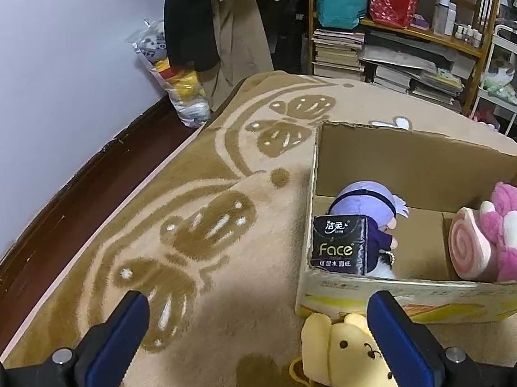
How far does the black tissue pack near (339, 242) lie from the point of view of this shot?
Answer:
0.219 m.
